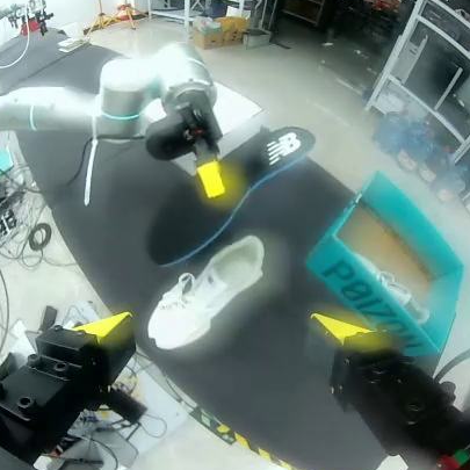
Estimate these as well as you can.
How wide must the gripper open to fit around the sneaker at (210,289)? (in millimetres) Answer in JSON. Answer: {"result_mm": 95}
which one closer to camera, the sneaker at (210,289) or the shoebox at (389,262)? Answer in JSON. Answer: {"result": "sneaker"}
